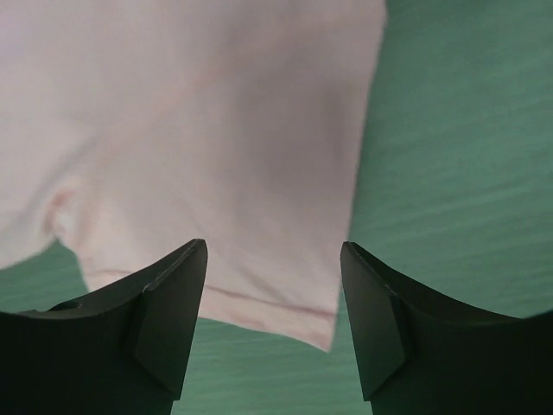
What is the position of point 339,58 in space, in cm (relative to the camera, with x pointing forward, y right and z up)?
(15.1, 2.7, 6.7)

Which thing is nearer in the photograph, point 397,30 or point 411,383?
point 411,383

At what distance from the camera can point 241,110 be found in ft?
0.556

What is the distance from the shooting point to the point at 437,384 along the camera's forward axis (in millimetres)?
63

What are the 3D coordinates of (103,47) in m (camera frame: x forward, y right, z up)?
(0.172, -0.090, 0.082)

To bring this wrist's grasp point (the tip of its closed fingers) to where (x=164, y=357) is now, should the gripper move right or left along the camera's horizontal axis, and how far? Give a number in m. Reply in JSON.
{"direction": "left", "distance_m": 0.029}

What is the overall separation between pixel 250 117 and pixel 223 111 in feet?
0.047

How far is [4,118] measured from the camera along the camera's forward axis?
7.94 inches

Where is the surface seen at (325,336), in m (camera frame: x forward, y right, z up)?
(0.215, 0.030, -0.082)

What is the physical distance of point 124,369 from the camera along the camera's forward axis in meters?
0.071

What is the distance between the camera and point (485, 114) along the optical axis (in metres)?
0.147

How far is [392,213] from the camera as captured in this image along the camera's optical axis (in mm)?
174

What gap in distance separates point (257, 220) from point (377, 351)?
111 millimetres

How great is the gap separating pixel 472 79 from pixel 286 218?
10.9 centimetres

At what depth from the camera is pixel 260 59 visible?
0.518ft

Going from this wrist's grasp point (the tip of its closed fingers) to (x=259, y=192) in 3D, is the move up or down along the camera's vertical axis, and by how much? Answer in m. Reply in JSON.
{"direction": "up", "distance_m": 0.026}

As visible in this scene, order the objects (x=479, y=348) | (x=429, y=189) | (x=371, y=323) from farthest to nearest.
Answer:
(x=429, y=189)
(x=371, y=323)
(x=479, y=348)

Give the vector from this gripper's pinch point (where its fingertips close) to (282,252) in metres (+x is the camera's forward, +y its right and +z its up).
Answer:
(0.048, 0.005, -0.008)

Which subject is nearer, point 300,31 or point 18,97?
point 300,31

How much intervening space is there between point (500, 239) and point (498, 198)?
0.022 metres

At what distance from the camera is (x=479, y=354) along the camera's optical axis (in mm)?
51

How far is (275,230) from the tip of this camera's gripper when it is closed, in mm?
44

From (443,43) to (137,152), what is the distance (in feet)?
0.531

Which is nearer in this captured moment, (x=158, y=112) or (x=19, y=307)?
(x=158, y=112)

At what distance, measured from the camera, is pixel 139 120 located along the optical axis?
18.3 centimetres

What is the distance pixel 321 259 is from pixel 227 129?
0.089 metres

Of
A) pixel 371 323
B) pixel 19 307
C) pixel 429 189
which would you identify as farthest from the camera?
pixel 19 307
